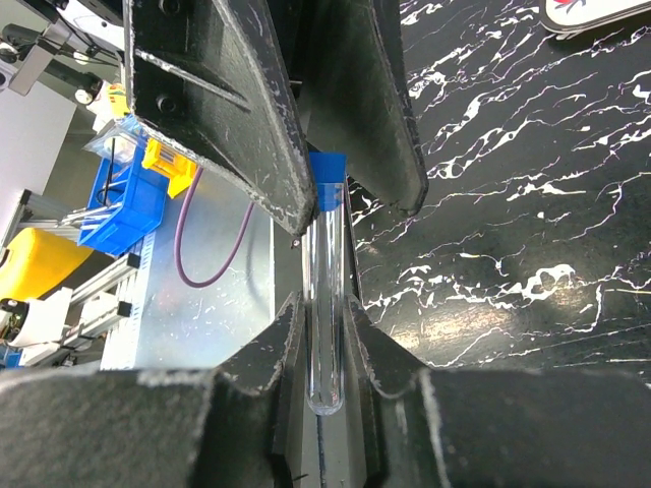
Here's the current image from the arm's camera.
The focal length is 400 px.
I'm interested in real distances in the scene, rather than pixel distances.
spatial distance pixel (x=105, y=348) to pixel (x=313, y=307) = 0.806 m
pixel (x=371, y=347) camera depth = 0.091 m
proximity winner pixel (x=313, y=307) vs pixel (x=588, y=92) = Pixel (x=313, y=307)
